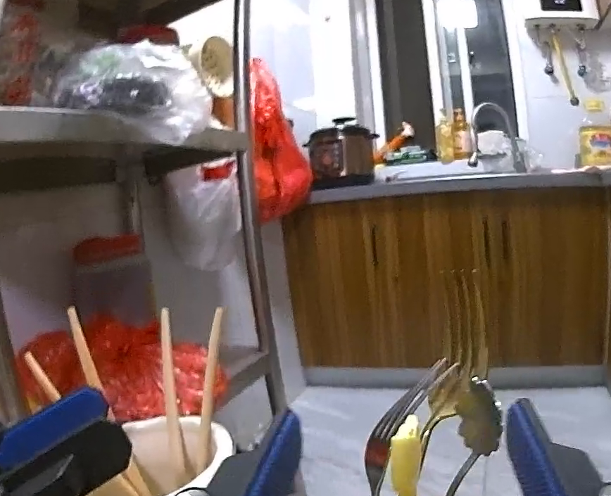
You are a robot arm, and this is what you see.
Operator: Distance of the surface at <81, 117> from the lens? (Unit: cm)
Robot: Depth: 47.8 cm.
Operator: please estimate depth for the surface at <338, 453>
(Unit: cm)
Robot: It's roughly 123.2 cm from the lens.
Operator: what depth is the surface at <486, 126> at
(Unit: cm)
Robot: The camera is 190.5 cm from the surface at <486, 126>.
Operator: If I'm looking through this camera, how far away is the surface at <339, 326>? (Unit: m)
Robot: Close to 1.677 m.
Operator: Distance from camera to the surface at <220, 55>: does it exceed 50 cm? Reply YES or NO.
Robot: YES
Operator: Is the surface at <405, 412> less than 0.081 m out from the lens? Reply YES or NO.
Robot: NO
